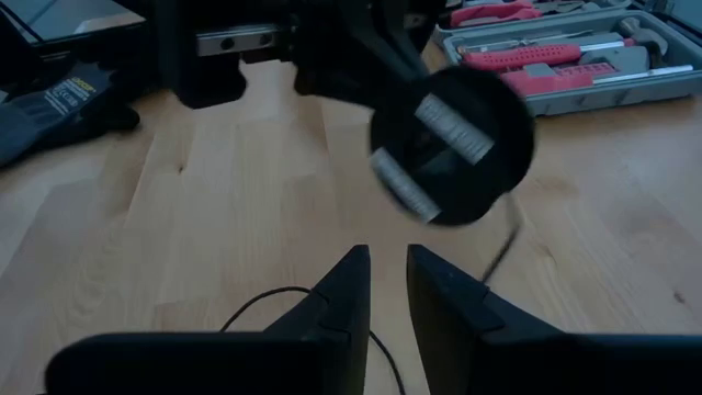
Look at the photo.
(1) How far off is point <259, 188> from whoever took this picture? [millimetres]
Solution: It's 293 millimetres away.
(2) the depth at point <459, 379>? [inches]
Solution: 2.6 inches, roughly.
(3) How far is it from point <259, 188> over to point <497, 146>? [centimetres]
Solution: I'd say 20.4 centimetres.
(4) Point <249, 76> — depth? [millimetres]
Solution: Maybe 410 millimetres.
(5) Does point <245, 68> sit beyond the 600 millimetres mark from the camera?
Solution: No
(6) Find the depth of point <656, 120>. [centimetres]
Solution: 28.8 centimetres.
